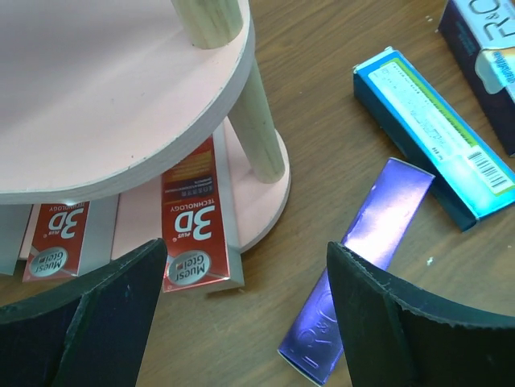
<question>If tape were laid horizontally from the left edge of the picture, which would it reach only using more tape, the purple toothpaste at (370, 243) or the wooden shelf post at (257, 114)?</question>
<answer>the purple toothpaste</answer>
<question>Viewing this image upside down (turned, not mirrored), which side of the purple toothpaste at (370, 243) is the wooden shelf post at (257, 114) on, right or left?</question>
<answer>right</answer>
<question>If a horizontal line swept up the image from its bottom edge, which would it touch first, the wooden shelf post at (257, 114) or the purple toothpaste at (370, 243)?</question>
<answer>the purple toothpaste</answer>
